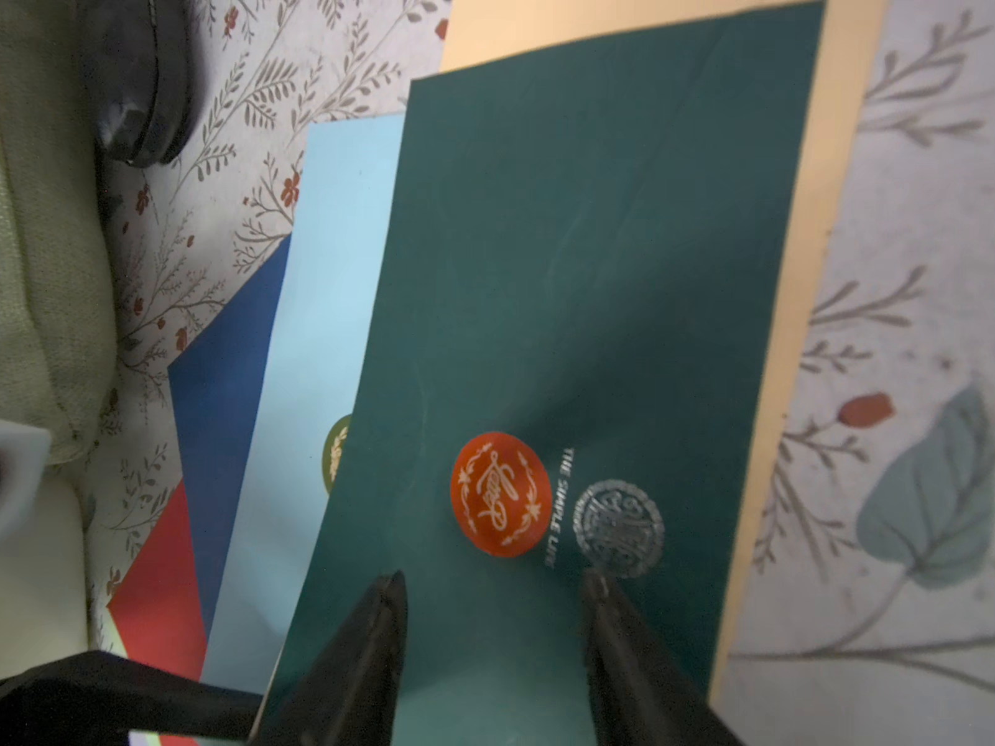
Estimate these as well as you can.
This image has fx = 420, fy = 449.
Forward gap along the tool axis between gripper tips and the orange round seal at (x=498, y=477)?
2.2 cm.
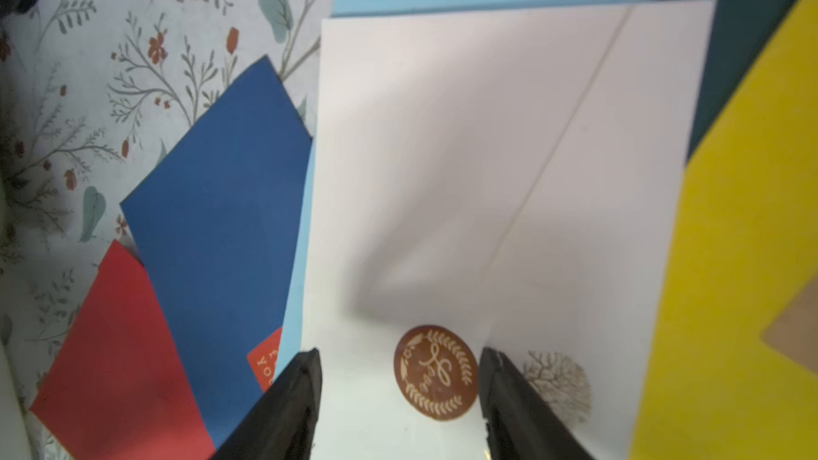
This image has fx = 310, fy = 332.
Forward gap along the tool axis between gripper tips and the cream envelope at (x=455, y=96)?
3.8 cm.
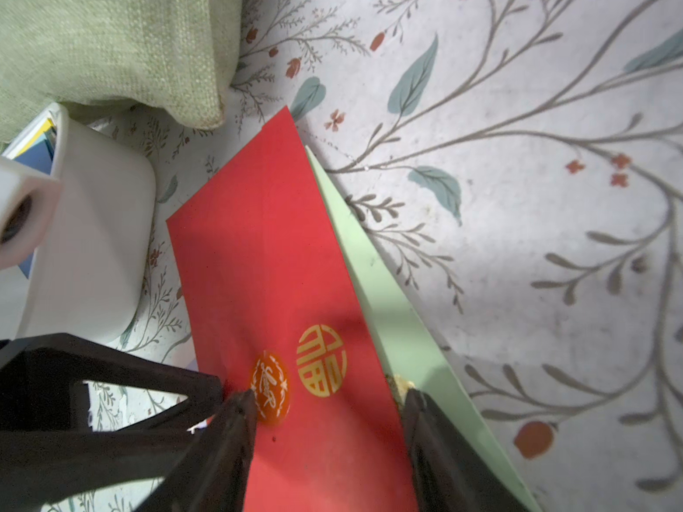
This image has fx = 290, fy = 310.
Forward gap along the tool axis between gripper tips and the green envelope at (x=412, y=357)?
1.4 cm.
